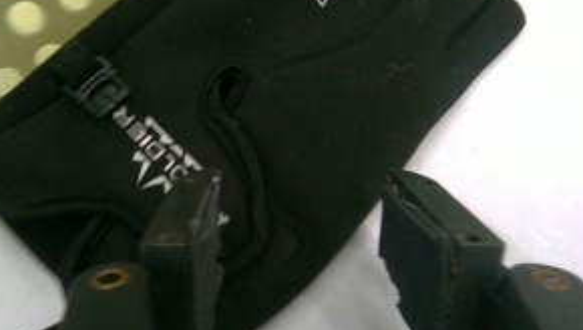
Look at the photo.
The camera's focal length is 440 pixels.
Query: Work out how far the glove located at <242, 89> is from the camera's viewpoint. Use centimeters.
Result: 11.4 cm
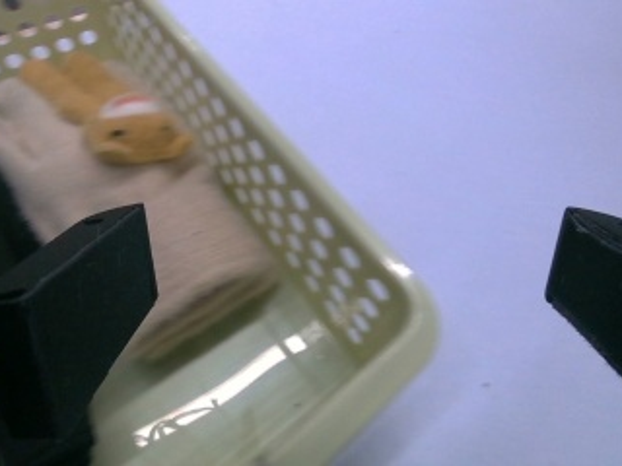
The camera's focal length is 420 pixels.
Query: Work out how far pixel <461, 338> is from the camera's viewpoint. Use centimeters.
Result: 20.6 cm
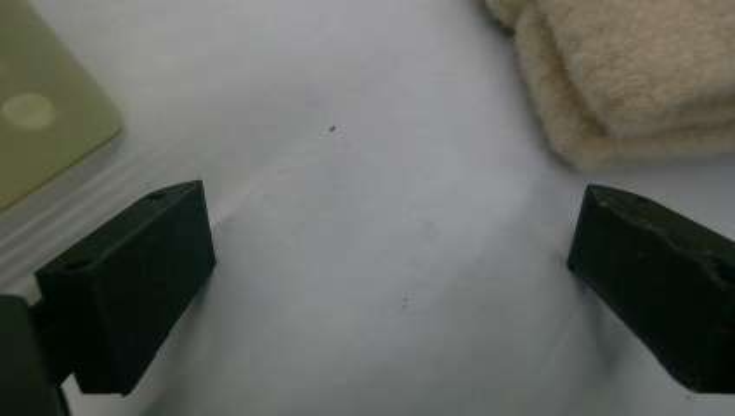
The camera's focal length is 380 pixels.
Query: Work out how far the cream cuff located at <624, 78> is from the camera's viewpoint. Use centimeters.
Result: 8.7 cm
